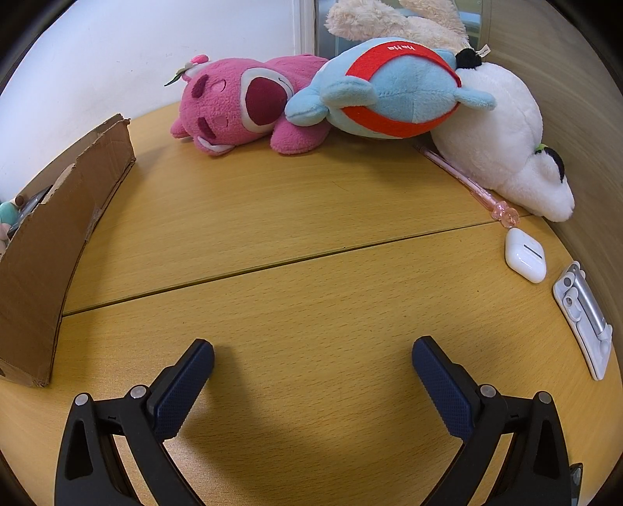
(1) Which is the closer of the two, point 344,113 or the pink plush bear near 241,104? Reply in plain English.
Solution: Of the pink plush bear near 241,104 and point 344,113, the one nearer the lens is point 344,113.
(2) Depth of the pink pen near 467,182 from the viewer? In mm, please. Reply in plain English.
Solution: The camera sees the pink pen near 467,182 at a depth of 188 mm.
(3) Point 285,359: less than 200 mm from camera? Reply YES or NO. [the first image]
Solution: YES.
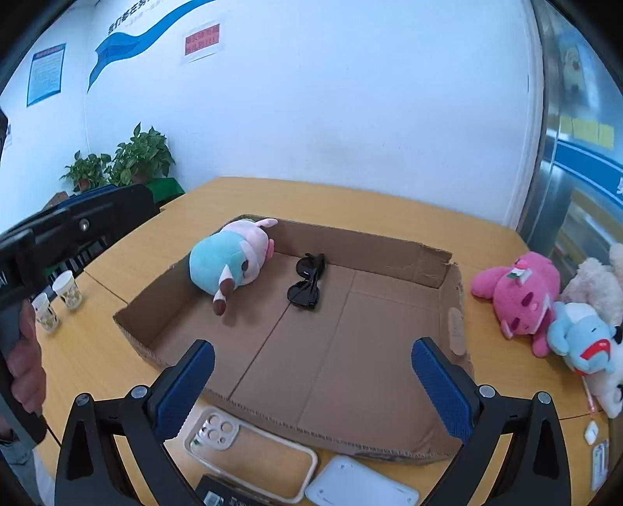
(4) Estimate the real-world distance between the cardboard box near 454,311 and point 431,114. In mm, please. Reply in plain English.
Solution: The direct distance between the cardboard box near 454,311 and point 431,114 works out to 719 mm.
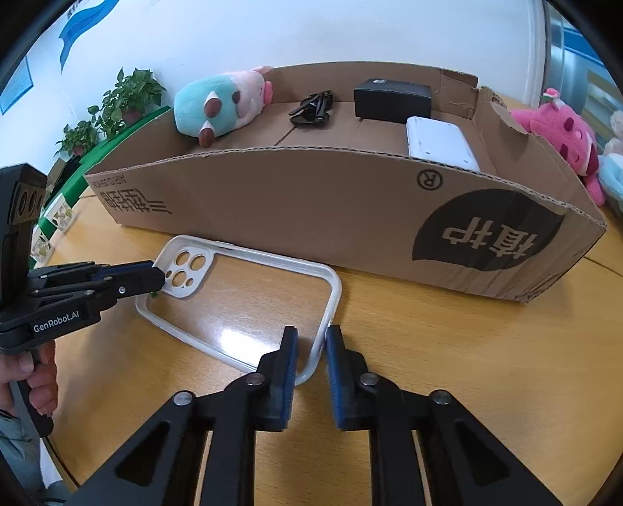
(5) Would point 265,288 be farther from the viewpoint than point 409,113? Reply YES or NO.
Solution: NO.
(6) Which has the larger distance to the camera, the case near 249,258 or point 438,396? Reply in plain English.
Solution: In terms of distance to the camera, between the case near 249,258 and point 438,396 the larger belongs to the case near 249,258.
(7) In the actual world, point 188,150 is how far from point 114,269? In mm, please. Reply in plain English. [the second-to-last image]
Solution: A straight line from point 188,150 to point 114,269 would be 844 mm long.
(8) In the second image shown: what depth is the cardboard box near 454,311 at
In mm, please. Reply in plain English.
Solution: The cardboard box near 454,311 sits 285 mm from the camera.
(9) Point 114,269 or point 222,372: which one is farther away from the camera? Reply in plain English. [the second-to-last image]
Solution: Between point 114,269 and point 222,372, the object deeper in the scene is point 114,269.
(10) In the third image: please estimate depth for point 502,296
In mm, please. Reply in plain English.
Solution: Point 502,296 lies at roughly 114 mm from the camera.
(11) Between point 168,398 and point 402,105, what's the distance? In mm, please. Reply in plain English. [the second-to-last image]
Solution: Going straight from point 168,398 to point 402,105 covers 919 mm.
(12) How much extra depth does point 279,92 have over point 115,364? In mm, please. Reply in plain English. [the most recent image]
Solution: The additional distance from the camera to point 279,92, beyond point 115,364, is 216 mm.
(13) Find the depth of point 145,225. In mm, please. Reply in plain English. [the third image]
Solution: Judging by eye, point 145,225 is 202 mm from the camera.
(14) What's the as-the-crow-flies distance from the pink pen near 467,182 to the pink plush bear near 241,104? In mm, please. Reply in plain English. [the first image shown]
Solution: The real-world distance between the pink pen near 467,182 and the pink plush bear near 241,104 is approximately 231 mm.
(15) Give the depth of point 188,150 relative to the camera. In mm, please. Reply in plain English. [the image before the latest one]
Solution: Point 188,150 has a depth from the camera of 1010 mm.
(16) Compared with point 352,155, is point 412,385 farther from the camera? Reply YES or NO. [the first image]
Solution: NO.
